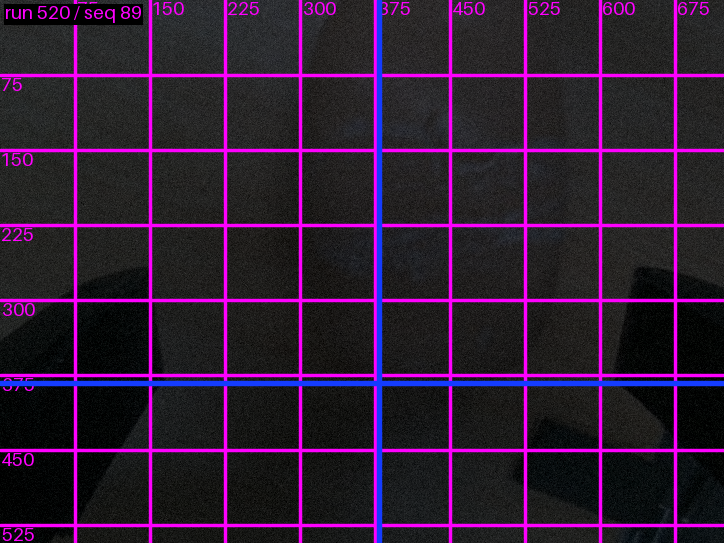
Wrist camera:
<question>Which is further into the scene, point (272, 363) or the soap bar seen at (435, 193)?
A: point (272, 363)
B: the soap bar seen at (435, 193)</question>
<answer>A</answer>
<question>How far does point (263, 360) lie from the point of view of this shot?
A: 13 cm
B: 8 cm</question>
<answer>A</answer>
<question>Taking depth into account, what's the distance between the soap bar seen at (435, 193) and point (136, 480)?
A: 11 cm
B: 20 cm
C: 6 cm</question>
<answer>A</answer>
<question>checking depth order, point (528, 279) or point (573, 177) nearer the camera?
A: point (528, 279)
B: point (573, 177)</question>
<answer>A</answer>
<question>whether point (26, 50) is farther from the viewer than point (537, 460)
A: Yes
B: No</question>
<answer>B</answer>
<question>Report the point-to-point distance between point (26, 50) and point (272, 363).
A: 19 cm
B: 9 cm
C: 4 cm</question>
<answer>B</answer>
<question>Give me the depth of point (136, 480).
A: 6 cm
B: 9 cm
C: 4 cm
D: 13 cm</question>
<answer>D</answer>
